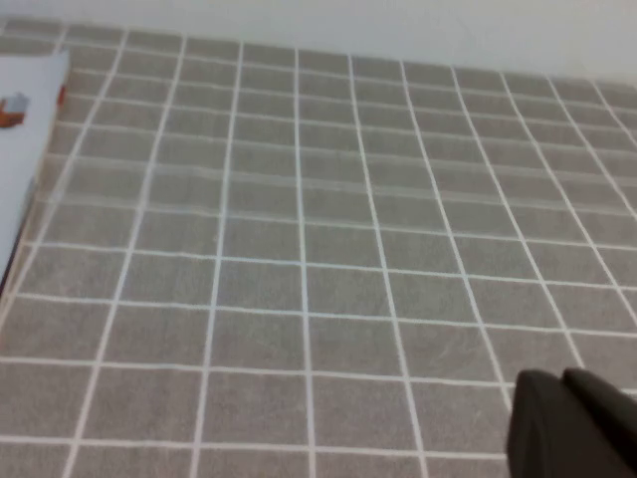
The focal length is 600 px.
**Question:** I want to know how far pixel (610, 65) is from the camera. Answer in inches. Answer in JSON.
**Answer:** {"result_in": 23.2}

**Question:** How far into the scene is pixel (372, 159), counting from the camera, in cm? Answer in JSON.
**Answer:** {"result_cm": 44.3}

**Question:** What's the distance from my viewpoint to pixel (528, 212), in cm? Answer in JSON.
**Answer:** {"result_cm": 42.5}

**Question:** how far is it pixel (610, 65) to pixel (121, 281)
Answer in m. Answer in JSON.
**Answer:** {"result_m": 0.512}

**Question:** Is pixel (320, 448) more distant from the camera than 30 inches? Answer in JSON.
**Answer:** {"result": false}

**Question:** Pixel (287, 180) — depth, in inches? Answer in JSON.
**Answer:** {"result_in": 16.1}

